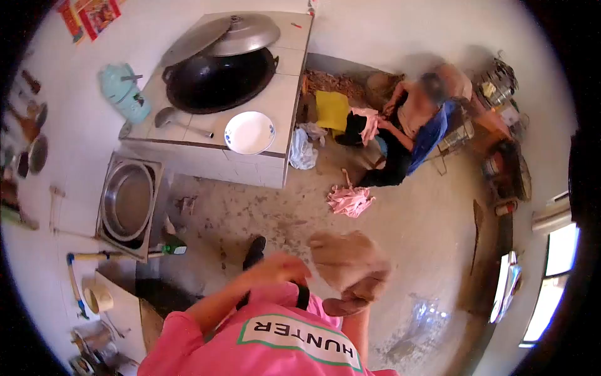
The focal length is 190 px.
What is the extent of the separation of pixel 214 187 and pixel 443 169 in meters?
1.917

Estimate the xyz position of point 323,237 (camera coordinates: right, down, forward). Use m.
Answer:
(0.064, 0.112, 0.358)

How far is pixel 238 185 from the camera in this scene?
1312 mm

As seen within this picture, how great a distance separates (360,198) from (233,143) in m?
0.970

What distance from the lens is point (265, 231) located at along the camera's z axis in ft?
4.078

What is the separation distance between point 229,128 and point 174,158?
766mm

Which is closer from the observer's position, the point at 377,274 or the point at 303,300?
the point at 377,274

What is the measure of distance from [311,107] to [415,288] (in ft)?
5.665

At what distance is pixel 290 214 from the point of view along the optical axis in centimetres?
128.5

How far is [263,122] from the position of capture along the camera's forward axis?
2.369 feet

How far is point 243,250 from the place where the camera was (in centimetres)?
120.5

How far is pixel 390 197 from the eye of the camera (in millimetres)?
1394

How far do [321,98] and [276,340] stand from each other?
5.381ft

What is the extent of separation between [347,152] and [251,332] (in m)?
1.404

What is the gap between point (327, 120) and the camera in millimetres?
1506

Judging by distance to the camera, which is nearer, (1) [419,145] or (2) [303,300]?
(2) [303,300]

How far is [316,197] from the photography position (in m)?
1.322

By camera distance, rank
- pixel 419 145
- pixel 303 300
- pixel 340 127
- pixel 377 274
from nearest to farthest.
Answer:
1. pixel 377 274
2. pixel 303 300
3. pixel 419 145
4. pixel 340 127

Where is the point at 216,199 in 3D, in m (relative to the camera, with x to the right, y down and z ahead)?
(-0.522, 0.143, 1.288)

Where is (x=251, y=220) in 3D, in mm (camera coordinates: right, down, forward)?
(-266, 280, 1269)

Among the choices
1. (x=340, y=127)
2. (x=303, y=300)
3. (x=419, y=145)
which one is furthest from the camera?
(x=340, y=127)

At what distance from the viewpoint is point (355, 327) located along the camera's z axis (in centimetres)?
31.6

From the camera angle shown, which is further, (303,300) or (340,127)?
(340,127)
